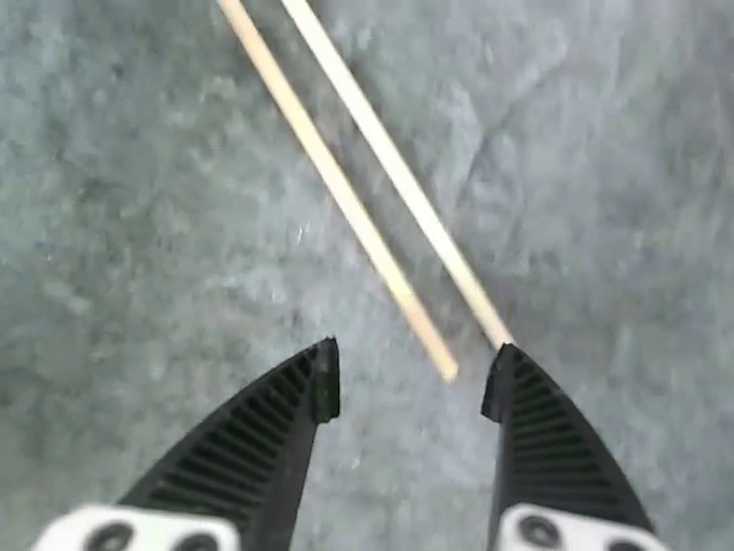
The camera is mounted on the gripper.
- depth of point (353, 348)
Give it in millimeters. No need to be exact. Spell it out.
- One hundred seventy-seven millimetres
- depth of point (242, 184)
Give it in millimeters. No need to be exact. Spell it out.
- One hundred sixty-six millimetres
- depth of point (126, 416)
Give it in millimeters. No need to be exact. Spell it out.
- One hundred eighty millimetres
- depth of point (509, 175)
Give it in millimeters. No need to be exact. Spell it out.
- One hundred sixty-six millimetres
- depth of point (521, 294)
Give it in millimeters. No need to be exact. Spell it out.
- One hundred seventy-three millimetres
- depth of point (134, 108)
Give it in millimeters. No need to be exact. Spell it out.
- One hundred sixty-two millimetres
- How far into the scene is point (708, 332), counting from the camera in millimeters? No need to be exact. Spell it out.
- One hundred seventy-six millimetres
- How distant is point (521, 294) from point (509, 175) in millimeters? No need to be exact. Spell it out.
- Thirty-nine millimetres
